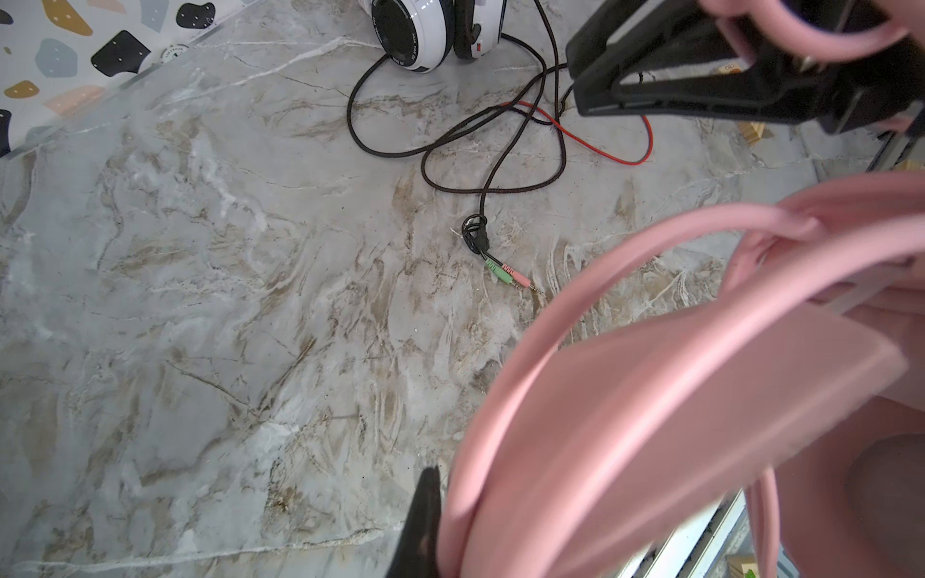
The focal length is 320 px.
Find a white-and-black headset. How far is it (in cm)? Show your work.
Position in the image: (419, 27)
Opposite edges: (377, 36), (499, 36)
Span in pixels = 499 - 377 = 122 px
True span ≈ 14.0 cm
Depth = focal length × true span / span in pixels = 320 × 14.0 / 122 = 36.7 cm
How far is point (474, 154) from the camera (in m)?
0.385
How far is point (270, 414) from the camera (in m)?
0.304
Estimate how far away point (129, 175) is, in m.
0.354
